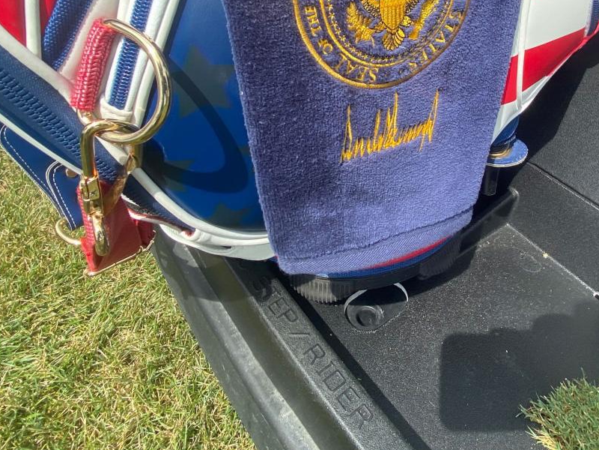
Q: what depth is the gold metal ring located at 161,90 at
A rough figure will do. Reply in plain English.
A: Estimated at 322mm.
